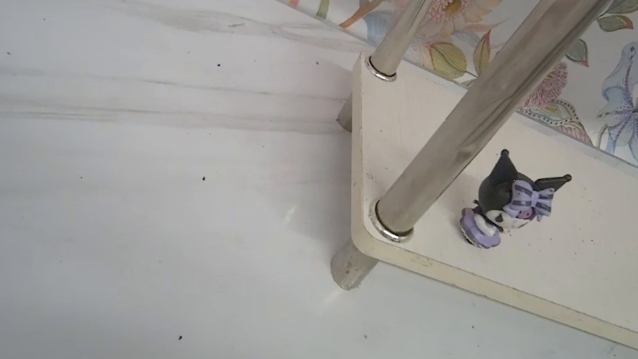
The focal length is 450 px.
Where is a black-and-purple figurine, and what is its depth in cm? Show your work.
Pixel: (515, 200)
Opposite edges: (481, 183), (536, 219)
Span in the image = sqrt((536 - 481)**2 + (219 - 183)**2) = 66 px
Real span ~ 3.8 cm
Depth = focal length * real span / span in the image = 450 * 3.8 / 66 = 25.9 cm
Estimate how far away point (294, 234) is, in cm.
32.5
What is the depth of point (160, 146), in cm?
32.2
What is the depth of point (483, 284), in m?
0.286
